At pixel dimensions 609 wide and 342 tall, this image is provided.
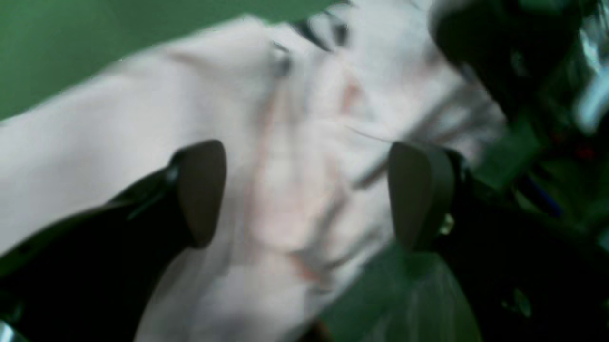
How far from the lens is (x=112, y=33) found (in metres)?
0.14

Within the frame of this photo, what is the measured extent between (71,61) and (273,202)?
5.08 inches

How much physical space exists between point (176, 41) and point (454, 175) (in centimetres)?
16.3

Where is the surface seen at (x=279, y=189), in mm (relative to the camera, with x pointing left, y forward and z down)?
(19, 164, 10)

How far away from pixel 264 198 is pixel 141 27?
0.12m

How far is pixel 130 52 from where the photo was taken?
0.14 metres

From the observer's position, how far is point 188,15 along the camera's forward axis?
156mm

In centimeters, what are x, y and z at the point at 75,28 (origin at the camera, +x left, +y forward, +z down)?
(12.3, 13.3, -7.7)

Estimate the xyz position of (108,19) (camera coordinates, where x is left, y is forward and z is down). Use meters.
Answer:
(0.110, 0.139, -0.084)

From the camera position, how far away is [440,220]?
0.07 m

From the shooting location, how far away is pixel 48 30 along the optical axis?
0.422 feet

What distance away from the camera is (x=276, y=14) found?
0.600 feet

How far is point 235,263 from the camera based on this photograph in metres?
0.14

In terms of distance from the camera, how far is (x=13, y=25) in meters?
0.12

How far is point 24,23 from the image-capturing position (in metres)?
0.12

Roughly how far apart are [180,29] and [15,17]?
0.246 feet
